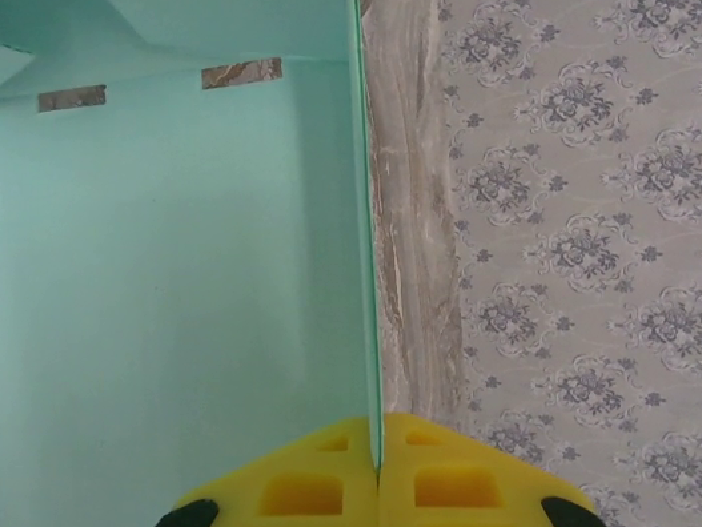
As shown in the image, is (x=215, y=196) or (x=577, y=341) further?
(x=577, y=341)

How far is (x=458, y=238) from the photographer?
1.496 ft

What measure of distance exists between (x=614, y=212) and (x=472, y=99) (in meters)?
0.146

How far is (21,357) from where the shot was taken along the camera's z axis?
0.482ft

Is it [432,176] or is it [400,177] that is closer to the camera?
[400,177]

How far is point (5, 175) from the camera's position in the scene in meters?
0.148

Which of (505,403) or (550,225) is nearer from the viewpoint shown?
(550,225)

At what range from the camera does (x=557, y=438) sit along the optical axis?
1.467 feet

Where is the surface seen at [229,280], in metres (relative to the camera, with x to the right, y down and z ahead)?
(-0.035, 0.005, 0.151)

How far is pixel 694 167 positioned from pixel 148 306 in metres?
0.375

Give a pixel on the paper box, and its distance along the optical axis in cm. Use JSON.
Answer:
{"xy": [172, 298], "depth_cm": 15.2}

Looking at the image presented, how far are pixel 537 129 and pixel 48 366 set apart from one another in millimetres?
372

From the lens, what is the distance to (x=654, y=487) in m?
0.415

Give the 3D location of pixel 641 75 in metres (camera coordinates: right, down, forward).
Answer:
(0.211, -0.137, 0.362)

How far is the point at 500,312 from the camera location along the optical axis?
0.451 m

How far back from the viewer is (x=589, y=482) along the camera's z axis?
44.1 cm

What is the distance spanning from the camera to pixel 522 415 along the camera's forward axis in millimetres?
459

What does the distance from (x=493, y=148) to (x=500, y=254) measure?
90mm
